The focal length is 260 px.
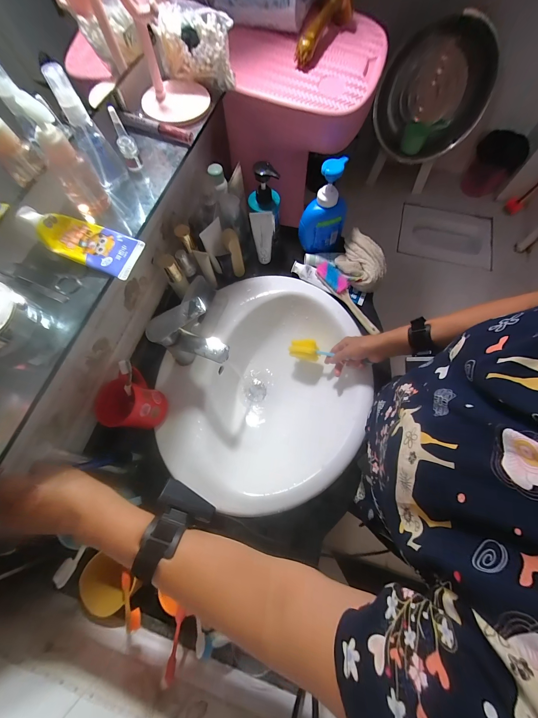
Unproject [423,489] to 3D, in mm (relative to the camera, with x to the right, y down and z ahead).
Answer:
(136, 114, 231)

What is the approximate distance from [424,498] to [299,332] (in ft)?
1.73

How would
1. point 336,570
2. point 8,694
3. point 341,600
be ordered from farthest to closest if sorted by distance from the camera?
point 336,570
point 8,694
point 341,600

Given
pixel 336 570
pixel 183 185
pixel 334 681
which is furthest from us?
pixel 183 185

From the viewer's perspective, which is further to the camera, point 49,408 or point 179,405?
point 179,405

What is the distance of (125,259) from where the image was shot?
0.30m

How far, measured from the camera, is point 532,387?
0.629 ft

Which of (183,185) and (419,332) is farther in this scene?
(183,185)

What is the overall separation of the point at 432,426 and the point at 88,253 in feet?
1.31

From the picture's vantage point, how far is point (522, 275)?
170.3 cm

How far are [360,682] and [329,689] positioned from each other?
30 millimetres

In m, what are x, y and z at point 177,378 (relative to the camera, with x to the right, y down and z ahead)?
(-0.205, 0.044, 0.591)

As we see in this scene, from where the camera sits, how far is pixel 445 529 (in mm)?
210

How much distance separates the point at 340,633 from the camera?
18.4cm

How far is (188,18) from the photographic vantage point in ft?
1.17

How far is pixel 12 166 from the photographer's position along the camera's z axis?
0.29 metres

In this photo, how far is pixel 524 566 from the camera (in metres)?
0.15

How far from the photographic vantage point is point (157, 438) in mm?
542

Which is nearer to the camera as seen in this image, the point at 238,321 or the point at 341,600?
the point at 341,600

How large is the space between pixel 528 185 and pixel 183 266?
2.32m

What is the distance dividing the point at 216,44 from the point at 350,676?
67.3 cm

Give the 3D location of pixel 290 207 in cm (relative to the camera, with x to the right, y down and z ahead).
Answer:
(6.4, -44.5, 77.7)

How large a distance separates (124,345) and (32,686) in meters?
0.45
